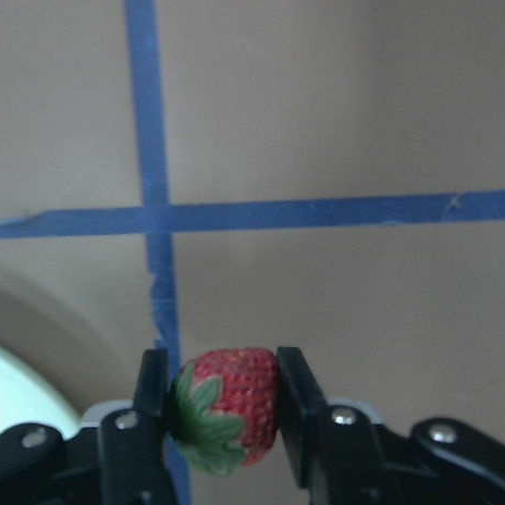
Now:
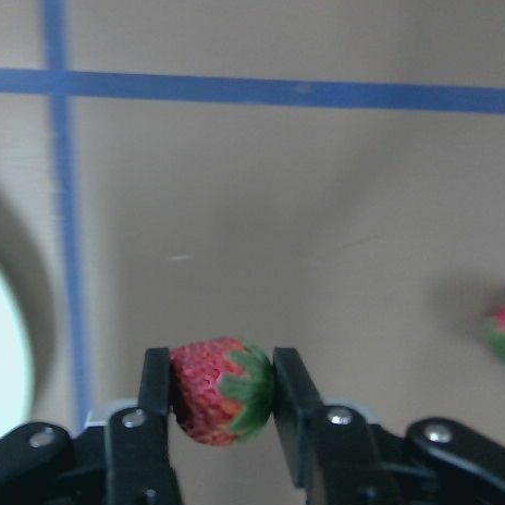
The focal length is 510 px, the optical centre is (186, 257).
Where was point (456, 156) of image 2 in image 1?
out of view
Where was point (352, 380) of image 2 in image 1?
out of view
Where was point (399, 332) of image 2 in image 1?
out of view
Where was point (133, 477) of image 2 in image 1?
on the gripper
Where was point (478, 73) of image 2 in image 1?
out of view
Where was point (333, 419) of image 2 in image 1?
on the gripper
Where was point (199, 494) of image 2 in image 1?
out of view
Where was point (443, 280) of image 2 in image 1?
out of view
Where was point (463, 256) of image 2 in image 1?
out of view
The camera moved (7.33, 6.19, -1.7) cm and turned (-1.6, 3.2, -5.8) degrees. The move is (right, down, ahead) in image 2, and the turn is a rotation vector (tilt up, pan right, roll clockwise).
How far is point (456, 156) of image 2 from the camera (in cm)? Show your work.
Same point in image 1: out of view, so can't triangulate
Depth by eye: about 19.4 cm
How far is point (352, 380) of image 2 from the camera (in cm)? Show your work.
Same point in image 1: out of view, so can't triangulate
Depth by eye: about 22.6 cm
